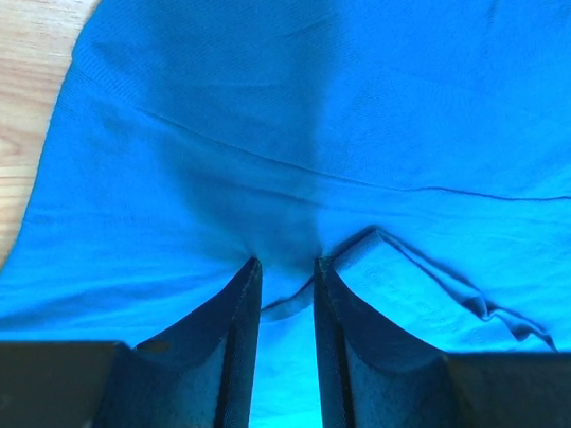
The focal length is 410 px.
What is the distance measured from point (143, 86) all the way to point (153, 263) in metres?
0.068

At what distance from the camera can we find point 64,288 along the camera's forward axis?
14.6 cm

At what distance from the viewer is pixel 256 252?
0.142 m

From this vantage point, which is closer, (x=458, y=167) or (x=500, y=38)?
(x=500, y=38)

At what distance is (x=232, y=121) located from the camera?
0.333ft

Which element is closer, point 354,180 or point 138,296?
point 354,180

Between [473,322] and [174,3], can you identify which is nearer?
[174,3]

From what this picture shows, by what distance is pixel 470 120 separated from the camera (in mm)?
108

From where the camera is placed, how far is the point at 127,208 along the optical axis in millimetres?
120

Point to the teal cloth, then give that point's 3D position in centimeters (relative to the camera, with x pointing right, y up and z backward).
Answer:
(315,81), at (0.7, 3.1, -9.5)

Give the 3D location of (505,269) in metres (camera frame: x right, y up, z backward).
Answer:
(0.091, -0.023, -0.169)

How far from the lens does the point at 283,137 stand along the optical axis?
10.6 centimetres

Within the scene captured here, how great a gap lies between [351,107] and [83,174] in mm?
72

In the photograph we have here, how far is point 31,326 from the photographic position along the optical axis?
16.2cm

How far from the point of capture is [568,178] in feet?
0.418

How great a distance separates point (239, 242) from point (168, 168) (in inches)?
1.47

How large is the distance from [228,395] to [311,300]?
103 millimetres

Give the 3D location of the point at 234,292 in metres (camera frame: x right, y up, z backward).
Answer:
(-0.013, -0.021, -0.108)
